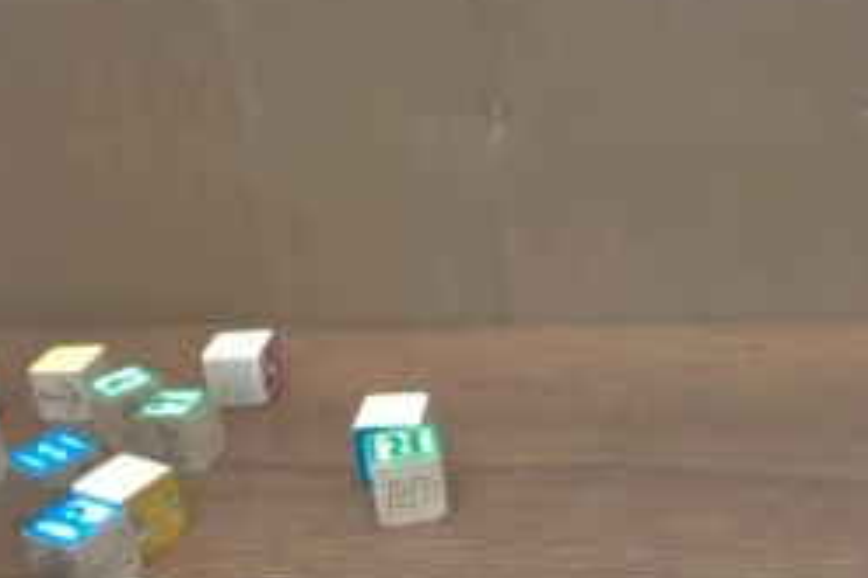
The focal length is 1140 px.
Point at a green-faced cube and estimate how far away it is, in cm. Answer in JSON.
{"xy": [411, 446], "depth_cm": 47.2}
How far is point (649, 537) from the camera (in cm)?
44.9
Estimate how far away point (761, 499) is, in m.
0.467
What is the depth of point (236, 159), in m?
0.655
